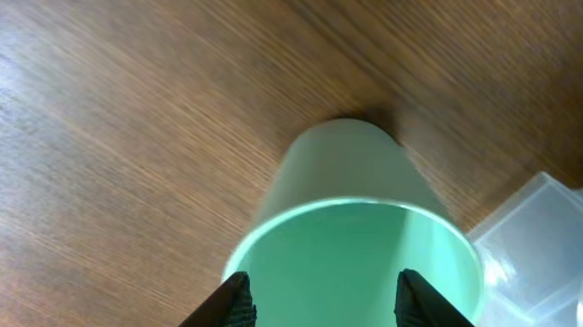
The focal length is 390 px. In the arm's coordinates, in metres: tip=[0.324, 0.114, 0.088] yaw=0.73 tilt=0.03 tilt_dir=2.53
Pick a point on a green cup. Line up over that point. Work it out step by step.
Green cup: at (353, 225)
Spot straight below the gripper: (328, 138)
Offset right in the image ≈ 0.013 m
Offset up in the image ≈ -0.040 m
Image right, in the arm's axes = (cos(yaw), sin(yaw)) = (cos(0.73), sin(0.73)) = (0.745, 0.667)
Image up, in the arm's axes = (-sin(yaw), cos(yaw)) = (-0.667, 0.745)
Move = offset right × image right + offset up × image up = 0.013 × (0.745, 0.667) + (-0.040) × (-0.667, 0.745) = (0.036, -0.021) m
Target = tip + move = (0.324, 0.114) + (0.036, -0.021) = (0.360, 0.093) m
Distance to move = √(0.036² + (-0.021)²) = 0.042 m
Lined up before the move (within 0.02 m)? 0.042 ≥ 0.02, so no
